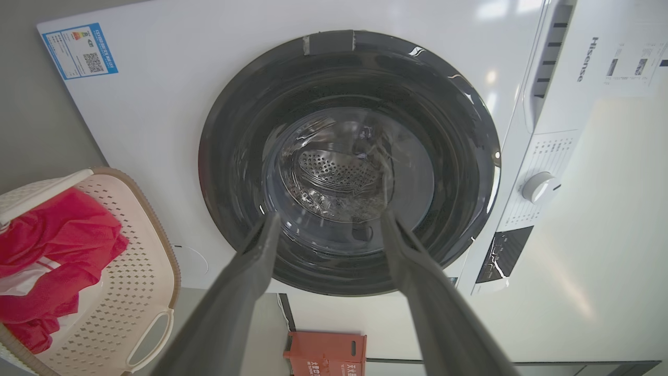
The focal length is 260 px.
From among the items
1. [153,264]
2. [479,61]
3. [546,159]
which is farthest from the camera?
[153,264]

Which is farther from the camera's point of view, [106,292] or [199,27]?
[106,292]

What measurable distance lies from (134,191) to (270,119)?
25.3 centimetres

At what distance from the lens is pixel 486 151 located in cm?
34.0

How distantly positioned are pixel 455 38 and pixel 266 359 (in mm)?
1293

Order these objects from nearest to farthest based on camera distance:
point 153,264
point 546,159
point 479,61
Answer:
point 479,61, point 546,159, point 153,264

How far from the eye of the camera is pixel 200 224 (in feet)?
1.655

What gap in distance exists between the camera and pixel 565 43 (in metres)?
0.298

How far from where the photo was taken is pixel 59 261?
13.04 inches

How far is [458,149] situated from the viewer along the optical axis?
0.354 metres

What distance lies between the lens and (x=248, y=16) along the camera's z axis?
31.2 cm

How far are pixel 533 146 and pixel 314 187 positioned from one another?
14.11 inches

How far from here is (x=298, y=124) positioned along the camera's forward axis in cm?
38.9

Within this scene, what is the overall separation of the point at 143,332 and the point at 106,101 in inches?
14.92

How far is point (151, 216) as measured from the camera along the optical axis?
431mm

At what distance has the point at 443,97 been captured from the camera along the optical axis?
1.057 feet

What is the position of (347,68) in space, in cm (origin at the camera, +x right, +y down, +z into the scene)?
(1.9, -14.0, 31.7)

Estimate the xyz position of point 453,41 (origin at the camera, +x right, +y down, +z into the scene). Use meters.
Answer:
(0.150, -0.171, 0.307)

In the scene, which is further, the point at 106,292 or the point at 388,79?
the point at 106,292

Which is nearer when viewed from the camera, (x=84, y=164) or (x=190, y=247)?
(x=84, y=164)

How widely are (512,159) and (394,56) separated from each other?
250 mm

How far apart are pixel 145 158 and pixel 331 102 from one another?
1.116 feet

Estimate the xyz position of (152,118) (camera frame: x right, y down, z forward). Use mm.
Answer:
(-284, -97, 393)
